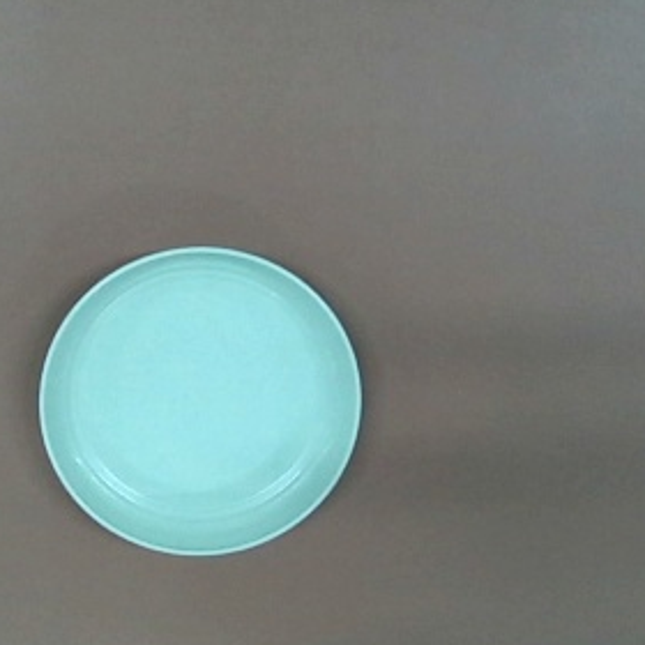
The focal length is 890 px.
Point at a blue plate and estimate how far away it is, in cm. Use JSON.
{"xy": [201, 397], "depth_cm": 57.2}
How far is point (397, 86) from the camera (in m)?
0.532
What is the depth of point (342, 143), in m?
0.539
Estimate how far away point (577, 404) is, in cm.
58.6
